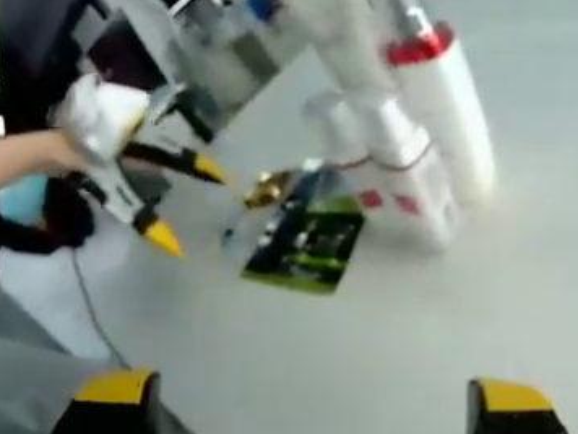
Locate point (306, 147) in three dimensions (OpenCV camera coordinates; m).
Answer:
(0.022, -0.091, 0.441)

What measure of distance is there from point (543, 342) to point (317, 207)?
0.761 feet

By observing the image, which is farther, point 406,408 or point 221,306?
point 221,306

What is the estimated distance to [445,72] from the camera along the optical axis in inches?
6.63

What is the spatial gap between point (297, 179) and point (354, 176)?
186mm

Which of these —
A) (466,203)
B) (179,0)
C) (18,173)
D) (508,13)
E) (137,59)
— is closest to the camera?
(466,203)

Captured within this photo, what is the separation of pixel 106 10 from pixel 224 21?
105.83 inches

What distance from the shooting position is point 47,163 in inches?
12.06

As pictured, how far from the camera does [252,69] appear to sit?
323.2cm

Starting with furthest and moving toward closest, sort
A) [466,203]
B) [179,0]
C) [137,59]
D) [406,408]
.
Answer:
[179,0]
[137,59]
[466,203]
[406,408]

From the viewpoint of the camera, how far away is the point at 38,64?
70.7 centimetres

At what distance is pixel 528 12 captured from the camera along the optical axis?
383 mm

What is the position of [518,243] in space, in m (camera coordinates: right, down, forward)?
(0.146, 0.016, 0.184)

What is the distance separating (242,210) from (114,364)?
24.9 centimetres

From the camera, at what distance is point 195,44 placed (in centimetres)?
334.0

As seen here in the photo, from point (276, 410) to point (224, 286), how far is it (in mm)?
151

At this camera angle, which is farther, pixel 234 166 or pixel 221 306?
pixel 234 166

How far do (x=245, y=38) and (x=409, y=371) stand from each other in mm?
3356

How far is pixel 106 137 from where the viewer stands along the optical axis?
0.928ft

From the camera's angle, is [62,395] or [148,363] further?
[148,363]

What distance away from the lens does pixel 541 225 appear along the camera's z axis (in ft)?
0.592

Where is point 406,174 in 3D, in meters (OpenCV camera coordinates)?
(0.063, -0.023, 0.177)

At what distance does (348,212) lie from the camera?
0.298 m
